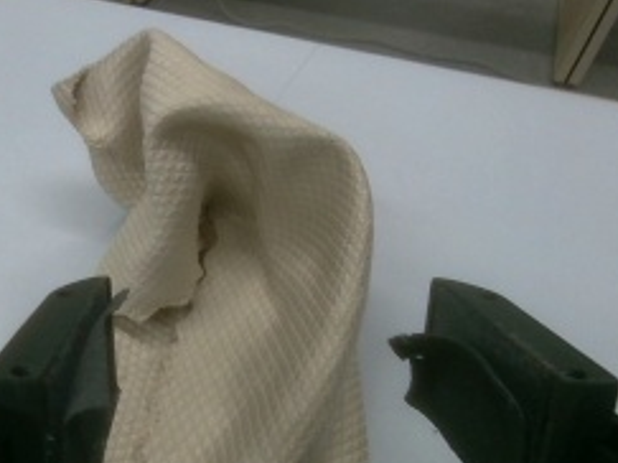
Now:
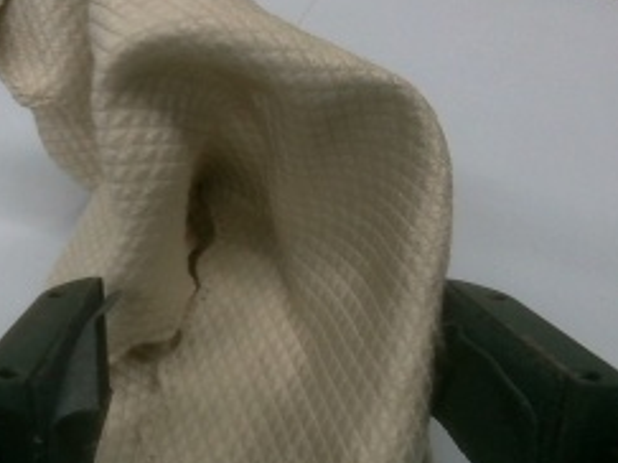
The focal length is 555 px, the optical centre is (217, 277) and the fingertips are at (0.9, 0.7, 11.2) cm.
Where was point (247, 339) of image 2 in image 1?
[238, 308]
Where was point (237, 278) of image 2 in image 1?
[232, 269]
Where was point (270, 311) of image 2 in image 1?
[255, 290]
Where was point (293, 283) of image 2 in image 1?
[271, 271]
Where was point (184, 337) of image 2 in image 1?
[194, 306]
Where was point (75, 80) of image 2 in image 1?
[124, 131]
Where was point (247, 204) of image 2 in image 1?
[240, 220]
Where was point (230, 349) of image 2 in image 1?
[226, 314]
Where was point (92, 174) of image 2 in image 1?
[130, 196]
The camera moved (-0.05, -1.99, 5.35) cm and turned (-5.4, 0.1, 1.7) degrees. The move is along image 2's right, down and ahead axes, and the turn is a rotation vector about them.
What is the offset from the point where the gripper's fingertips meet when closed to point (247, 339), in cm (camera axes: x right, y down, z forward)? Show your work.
Same point in image 1: (238, 308)
Lens distortion: small
Corrected for the turn = (238, 308) rotated by (5.4, -0.1, -1.7) degrees = (237, 255)
Parallax in y = 255 - 339 = -84 px
Pixels from centre = 255 - 277 = -22 px
Depth = (focal length · move down - pixels from centre · move ahead) / parallax = (555 · (-1.99) - (-22) · 5.35) / (-84) = (-1104.45 - (-117.7)) / (-84) = -986.75 / (-84) = 11.7 cm
Right of the camera = (x - centre x) · depth / focal length = (247 - 217) · 11.7 / 555 = 0.6 cm
Down from the camera = (y - centre y) · depth / focal length = (339 - 277) · 11.7 / 555 = 1.3 cm
From the fingertips = (right, down, depth) - fingertips = (0.6, 1.3, 11.7) - (0.9, 0.7, 11.2) = (-0.3, 0.6, 0.5) cm
Is that point where the fingertips would close? yes
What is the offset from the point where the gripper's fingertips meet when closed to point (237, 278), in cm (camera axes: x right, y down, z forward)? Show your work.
Same point in image 1: (232, 269)
Lens distortion: small
Corrected for the turn = (232, 269) rotated by (5.4, -0.1, -1.7) degrees = (230, 216)
Parallax in y = 216 - 278 = -62 px
Pixels from centre = 216 - 277 = -61 px
Depth = (focal length · move down - pixels from centre · move ahead) / parallax = (555 · (-1.99) - (-61) · 5.35) / (-62) = (-1104.45 - (-326.35)) / (-62) = -778.1 / (-62) = 12.6 cm
Right of the camera = (x - centre x) · depth / focal length = (237 - 217) · 12.6 / 555 = 0.5 cm
Down from the camera = (y - centre y) · depth / focal length = (278 - 277) · 12.6 / 555 = 0.0 cm
From the fingertips = (right, down, depth) - fingertips = (0.5, 0.0, 12.6) - (0.9, 0.7, 11.2) = (-0.4, -0.7, 1.4) cm
Is that point where the fingertips would close? maybe
